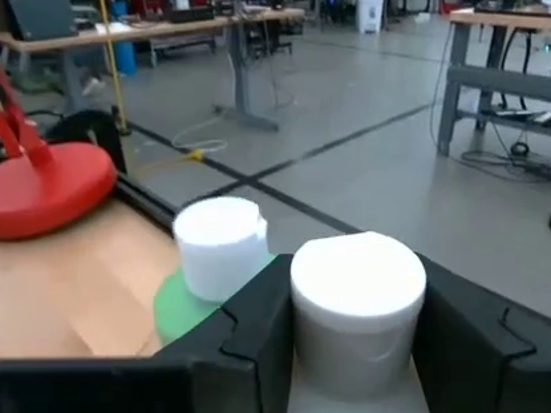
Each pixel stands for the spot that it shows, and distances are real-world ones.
[INFO] direct distance point (315, 126)–point (475, 231): 1.5 m
[INFO] point (392, 213) camera range: 2.0 m
[INFO] point (315, 126) to point (475, 231) depth separation: 1.1 m
[INFO] point (515, 250) camera depth: 1.7 m
[INFO] point (327, 96) z distance from camera: 3.6 m
[INFO] viewer distance to point (360, 129): 2.9 m
